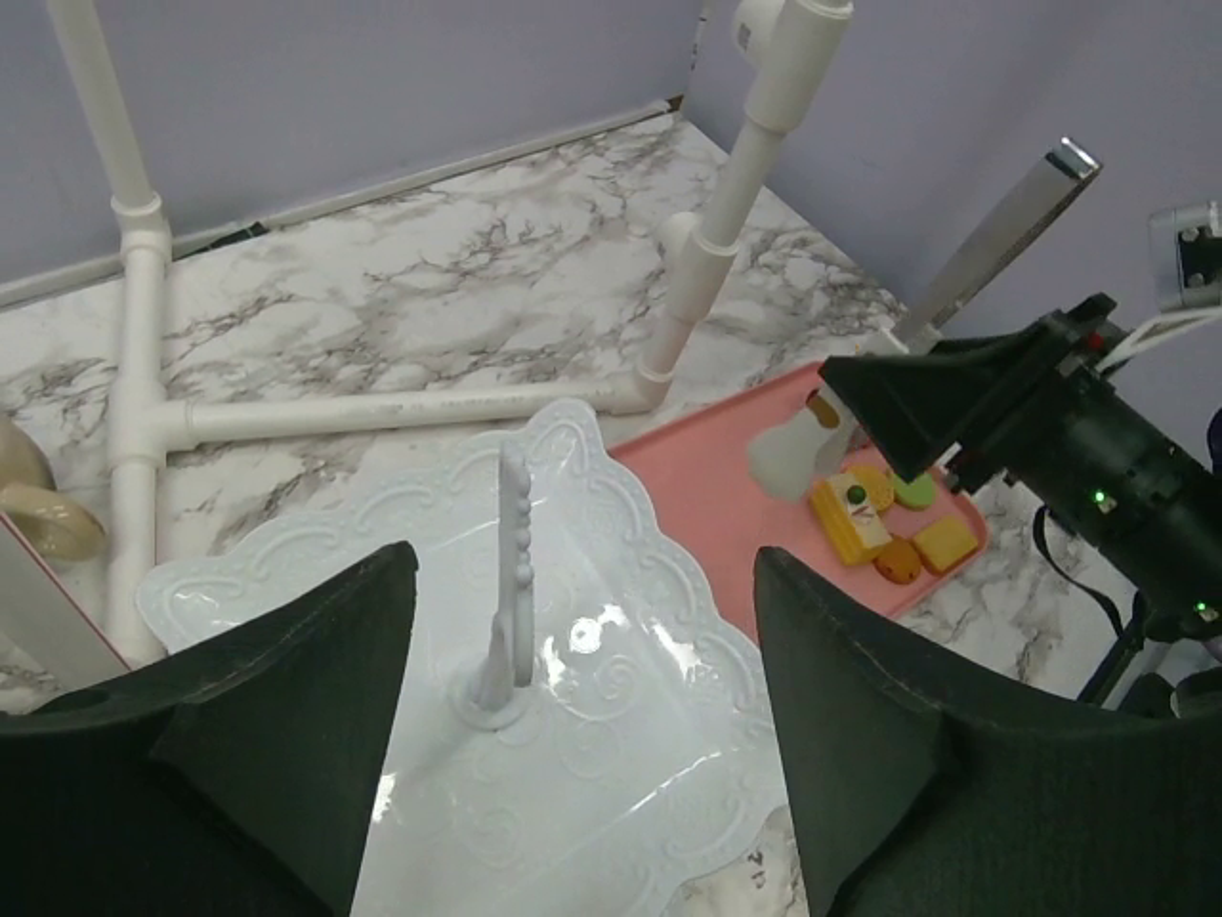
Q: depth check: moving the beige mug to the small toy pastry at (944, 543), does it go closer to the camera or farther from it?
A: Farther
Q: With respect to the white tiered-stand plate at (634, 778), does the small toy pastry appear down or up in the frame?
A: Up
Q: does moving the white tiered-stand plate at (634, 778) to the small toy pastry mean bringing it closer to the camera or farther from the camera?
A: Farther
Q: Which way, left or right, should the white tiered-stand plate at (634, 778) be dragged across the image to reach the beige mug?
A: Left
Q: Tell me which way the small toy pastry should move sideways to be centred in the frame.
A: Left
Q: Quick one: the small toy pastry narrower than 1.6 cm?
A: No
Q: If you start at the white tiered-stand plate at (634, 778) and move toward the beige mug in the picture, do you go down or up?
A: Up
